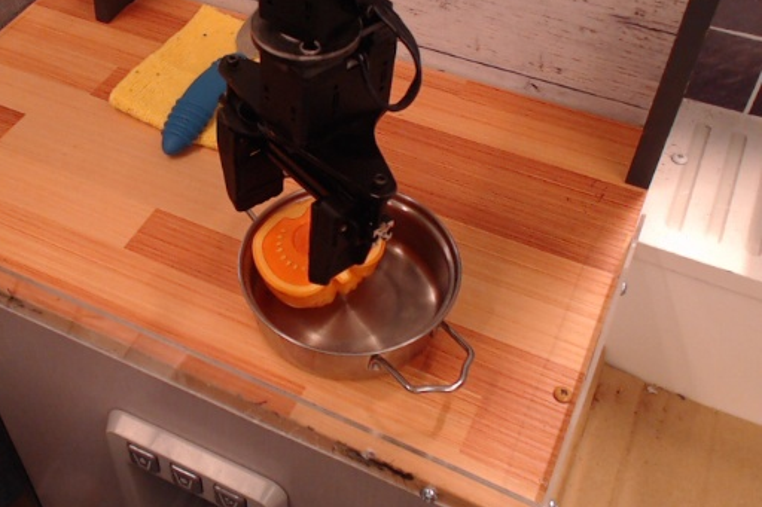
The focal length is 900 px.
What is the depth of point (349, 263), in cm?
38.3
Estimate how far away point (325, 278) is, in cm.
37.0
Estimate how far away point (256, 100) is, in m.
0.362
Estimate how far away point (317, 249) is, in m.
0.359
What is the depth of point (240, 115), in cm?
37.8
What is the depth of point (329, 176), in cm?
35.8
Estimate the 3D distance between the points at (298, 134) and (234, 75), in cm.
5.1
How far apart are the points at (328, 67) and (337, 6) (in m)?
0.025
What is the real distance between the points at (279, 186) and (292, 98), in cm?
9.3
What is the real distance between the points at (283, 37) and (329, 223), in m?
0.073
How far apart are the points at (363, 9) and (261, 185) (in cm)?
12.2
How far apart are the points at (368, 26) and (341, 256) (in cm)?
10.1
